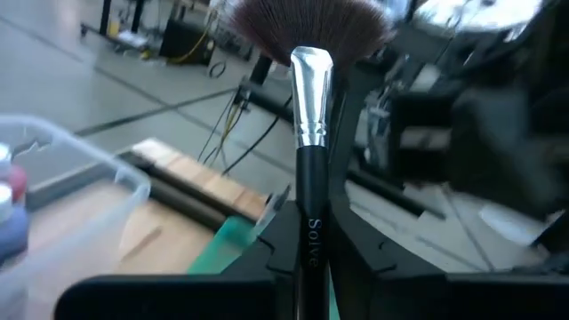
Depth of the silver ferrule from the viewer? 10.0 centimetres
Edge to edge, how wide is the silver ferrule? 1.3 centimetres
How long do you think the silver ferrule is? 3.5 centimetres
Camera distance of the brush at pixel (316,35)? 10.3 centimetres
